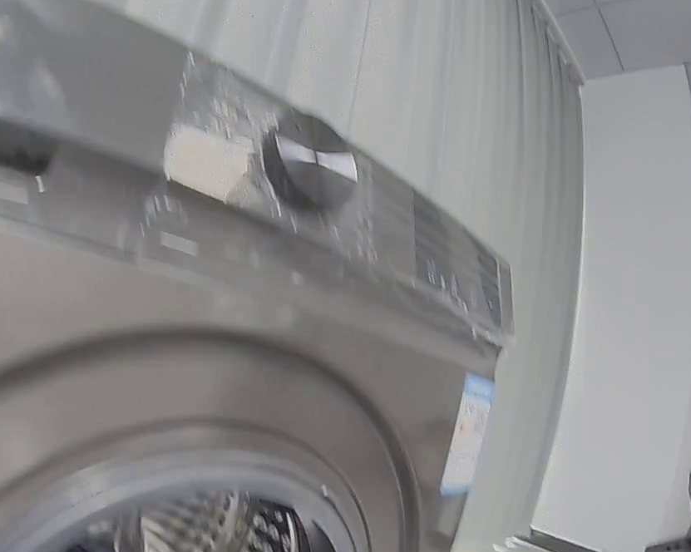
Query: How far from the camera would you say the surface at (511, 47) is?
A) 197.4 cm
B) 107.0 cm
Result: A
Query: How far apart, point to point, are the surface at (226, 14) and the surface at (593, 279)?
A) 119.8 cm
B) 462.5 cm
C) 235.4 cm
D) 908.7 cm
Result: C
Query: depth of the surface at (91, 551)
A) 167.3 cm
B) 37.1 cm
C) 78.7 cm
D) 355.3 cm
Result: B
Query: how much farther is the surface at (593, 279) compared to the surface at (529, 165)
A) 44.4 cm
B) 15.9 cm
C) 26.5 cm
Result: A
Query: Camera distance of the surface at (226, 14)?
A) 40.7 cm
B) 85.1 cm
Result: B
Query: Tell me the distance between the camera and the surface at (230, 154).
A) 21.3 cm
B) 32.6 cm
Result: A
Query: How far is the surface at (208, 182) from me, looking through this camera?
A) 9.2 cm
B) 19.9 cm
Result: B
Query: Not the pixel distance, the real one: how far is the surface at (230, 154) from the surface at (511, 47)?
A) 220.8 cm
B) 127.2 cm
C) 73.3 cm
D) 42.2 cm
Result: A
